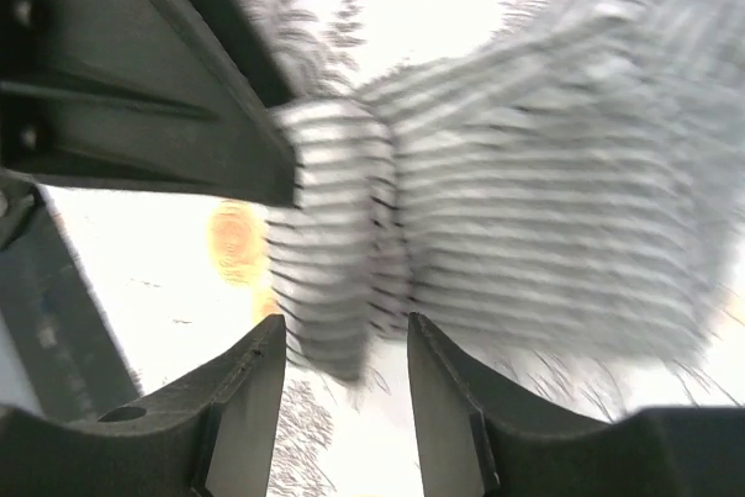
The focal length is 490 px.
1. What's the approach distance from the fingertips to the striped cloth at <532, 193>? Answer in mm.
34
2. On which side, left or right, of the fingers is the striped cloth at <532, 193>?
right
